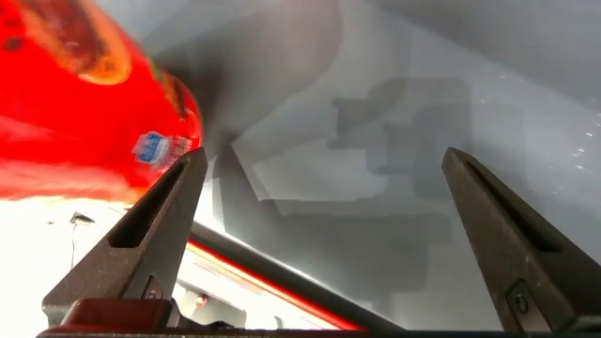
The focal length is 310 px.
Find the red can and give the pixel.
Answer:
[84,103]

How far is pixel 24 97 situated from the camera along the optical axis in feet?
0.217

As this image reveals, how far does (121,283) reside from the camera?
66 mm

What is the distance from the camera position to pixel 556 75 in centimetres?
15.7

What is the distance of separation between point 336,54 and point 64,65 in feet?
0.378

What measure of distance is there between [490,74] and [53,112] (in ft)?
0.589

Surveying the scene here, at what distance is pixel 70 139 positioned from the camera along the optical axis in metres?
0.081

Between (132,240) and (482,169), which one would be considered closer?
(132,240)

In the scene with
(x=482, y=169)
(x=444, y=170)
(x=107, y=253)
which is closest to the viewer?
(x=107, y=253)

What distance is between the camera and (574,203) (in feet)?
0.486

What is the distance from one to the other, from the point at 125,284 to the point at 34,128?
42 millimetres

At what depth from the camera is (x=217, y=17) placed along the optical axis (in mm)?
155

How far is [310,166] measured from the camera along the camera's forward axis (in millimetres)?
146

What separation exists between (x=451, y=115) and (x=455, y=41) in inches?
1.57

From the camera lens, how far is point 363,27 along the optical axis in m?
0.157

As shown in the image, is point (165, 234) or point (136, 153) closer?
point (165, 234)

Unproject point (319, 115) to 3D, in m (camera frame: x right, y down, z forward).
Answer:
(0.009, -0.026, 0.150)

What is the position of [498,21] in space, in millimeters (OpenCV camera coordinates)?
(103, -78, 160)
